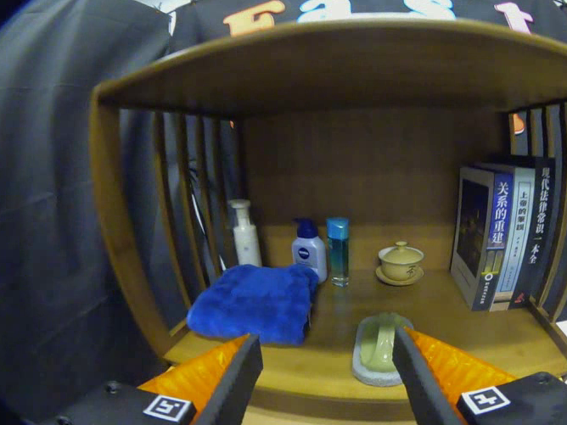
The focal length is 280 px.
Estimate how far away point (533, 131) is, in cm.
34.3
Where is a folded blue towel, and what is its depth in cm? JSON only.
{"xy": [254, 301], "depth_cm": 37.1}
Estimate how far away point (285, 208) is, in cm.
59.1
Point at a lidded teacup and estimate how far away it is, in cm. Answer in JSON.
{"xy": [401, 260], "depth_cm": 48.5}
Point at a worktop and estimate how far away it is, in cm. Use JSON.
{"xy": [319, 371], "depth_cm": 29.7}
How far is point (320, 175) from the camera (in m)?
0.56
